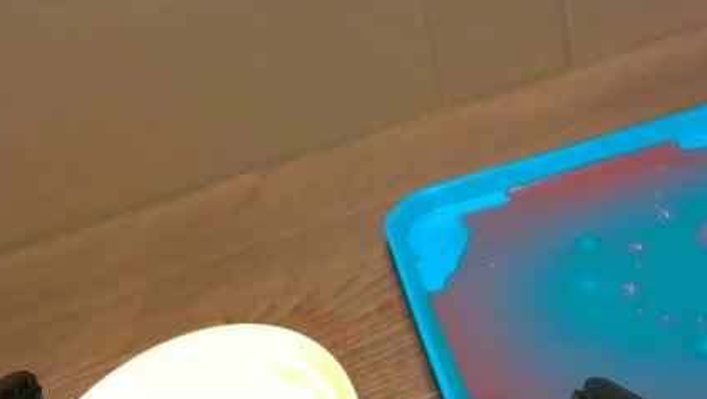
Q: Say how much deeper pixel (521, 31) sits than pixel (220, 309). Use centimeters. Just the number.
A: 20.4
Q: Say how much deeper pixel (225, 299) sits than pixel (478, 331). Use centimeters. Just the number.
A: 9.6
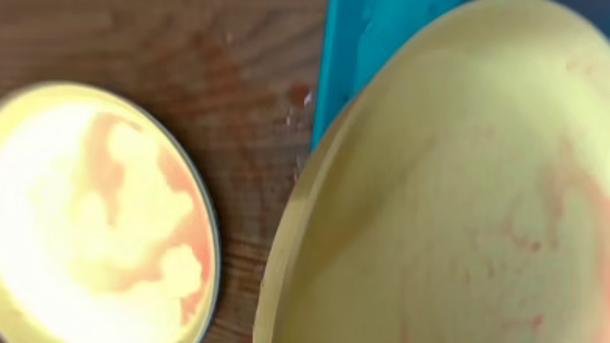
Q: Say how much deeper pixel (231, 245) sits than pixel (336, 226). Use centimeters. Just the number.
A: 18.2
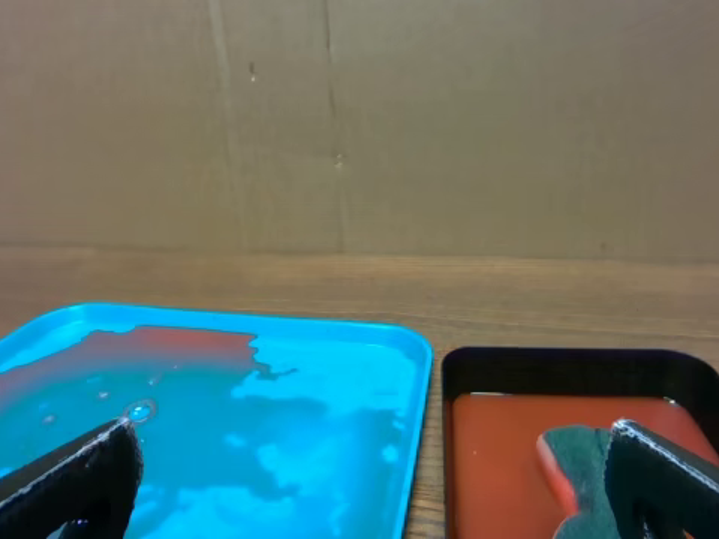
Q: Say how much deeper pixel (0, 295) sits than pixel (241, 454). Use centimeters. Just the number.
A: 26.9
